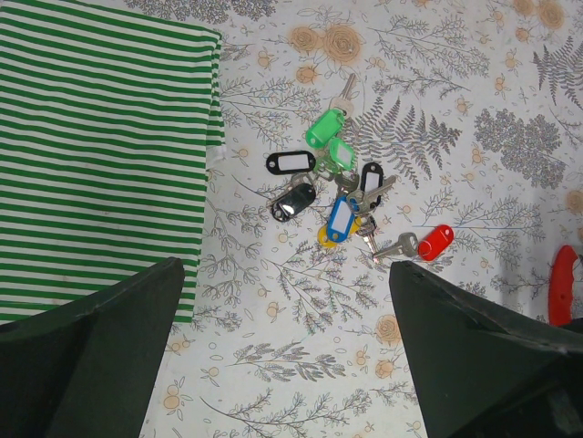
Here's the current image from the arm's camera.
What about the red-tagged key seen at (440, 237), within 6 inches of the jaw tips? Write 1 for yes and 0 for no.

0

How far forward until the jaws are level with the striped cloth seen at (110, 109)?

19.2 centimetres

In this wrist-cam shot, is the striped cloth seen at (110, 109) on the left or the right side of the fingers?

left

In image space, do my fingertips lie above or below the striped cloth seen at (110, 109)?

below

